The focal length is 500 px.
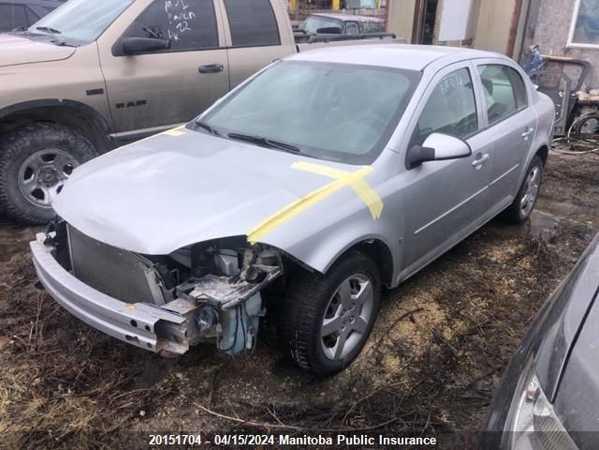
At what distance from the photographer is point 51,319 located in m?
3.19

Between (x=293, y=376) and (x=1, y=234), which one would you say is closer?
(x=293, y=376)

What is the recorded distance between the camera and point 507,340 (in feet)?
10.5

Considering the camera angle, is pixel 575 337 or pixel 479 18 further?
pixel 479 18

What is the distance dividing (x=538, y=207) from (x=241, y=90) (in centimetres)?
361

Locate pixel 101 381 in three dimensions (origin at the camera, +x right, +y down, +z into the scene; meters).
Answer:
(-1.06, 0.83, 2.69)

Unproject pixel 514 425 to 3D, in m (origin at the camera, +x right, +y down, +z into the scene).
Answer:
(0.67, 0.62, 1.56)

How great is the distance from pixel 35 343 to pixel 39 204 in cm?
175

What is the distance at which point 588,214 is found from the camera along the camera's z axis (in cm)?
532

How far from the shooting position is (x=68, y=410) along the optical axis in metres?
2.48

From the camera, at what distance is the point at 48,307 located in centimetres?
330

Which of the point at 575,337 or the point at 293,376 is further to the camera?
the point at 293,376

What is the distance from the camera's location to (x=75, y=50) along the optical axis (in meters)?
4.28

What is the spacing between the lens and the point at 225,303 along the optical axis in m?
2.17

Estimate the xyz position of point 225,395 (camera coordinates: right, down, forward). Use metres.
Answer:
(-0.40, 0.90, 2.67)

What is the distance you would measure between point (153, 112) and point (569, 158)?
233 inches

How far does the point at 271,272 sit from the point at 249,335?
0.32m

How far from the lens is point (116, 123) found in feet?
15.0

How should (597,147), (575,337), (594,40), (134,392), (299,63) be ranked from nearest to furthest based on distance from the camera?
(575,337)
(134,392)
(299,63)
(597,147)
(594,40)

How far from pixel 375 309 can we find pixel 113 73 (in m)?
3.14

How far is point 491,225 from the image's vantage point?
195 inches

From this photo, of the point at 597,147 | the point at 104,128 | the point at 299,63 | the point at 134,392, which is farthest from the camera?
the point at 597,147

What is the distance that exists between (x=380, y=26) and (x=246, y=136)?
9.74m
